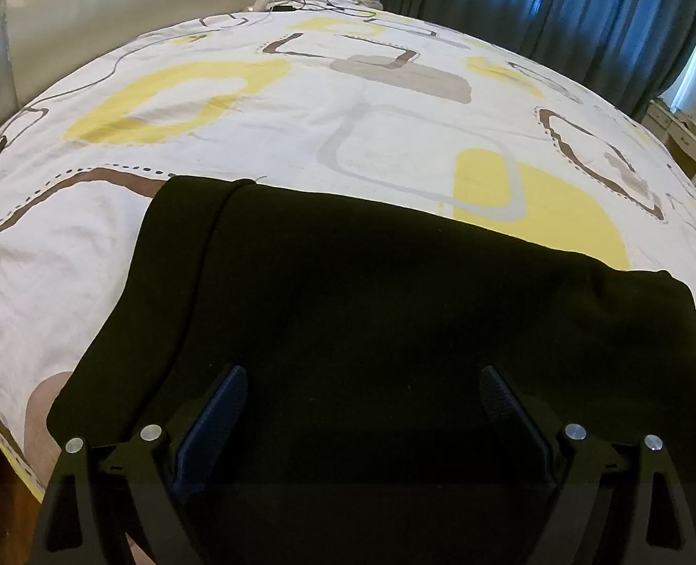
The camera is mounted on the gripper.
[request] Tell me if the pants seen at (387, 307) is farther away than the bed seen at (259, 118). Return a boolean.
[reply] False
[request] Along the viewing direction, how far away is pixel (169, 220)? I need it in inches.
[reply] The depth is 4.7 inches.
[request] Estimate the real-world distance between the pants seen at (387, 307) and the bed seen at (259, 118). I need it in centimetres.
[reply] 21.1 centimetres or so.
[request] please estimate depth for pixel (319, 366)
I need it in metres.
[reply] 0.110 metres or so.
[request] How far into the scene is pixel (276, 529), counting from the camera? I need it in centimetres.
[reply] 7.2 centimetres, roughly.
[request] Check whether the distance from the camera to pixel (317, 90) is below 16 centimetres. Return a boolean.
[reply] False
